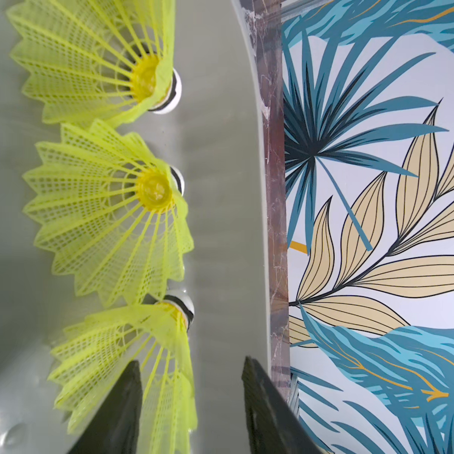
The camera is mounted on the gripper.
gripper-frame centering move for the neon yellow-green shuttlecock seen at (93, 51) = left 0.044m, up 0.102m
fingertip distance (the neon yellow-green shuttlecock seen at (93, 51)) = 0.132m
